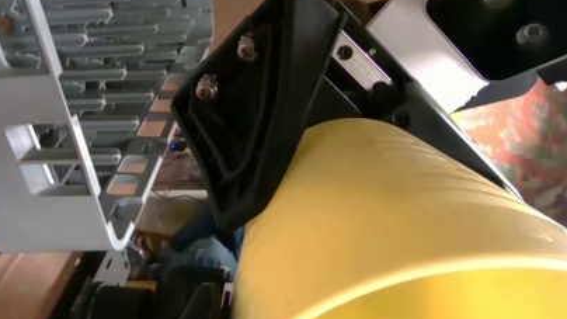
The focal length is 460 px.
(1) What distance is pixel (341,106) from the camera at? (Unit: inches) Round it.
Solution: 7 inches.
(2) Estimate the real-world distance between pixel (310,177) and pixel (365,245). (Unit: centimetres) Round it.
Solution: 3 centimetres.
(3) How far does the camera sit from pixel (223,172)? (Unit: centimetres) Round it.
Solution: 12 centimetres.
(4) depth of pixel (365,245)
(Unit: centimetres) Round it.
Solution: 7 centimetres.
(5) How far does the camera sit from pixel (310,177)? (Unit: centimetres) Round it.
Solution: 10 centimetres.
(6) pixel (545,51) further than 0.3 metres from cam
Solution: Nope.
